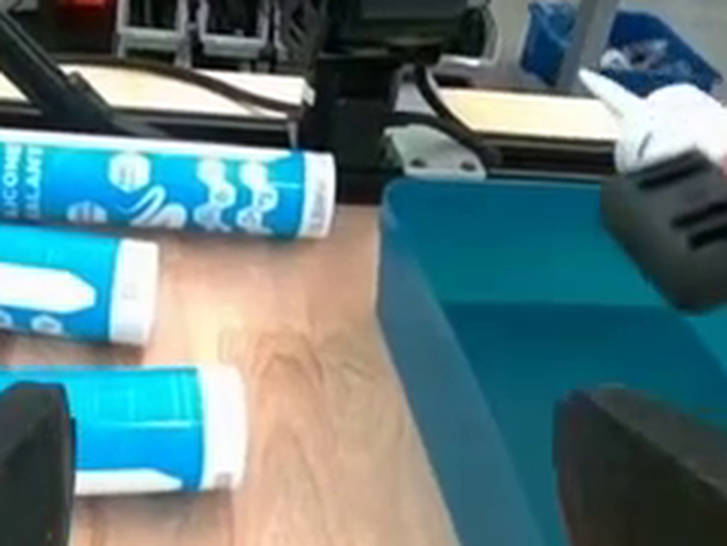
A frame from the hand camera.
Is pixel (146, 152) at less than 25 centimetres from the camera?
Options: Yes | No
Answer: No
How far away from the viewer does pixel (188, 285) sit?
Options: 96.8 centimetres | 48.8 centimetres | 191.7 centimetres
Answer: 48.8 centimetres
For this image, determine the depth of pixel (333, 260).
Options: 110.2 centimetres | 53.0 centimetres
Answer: 53.0 centimetres
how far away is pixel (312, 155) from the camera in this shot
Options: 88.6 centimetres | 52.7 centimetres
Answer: 52.7 centimetres
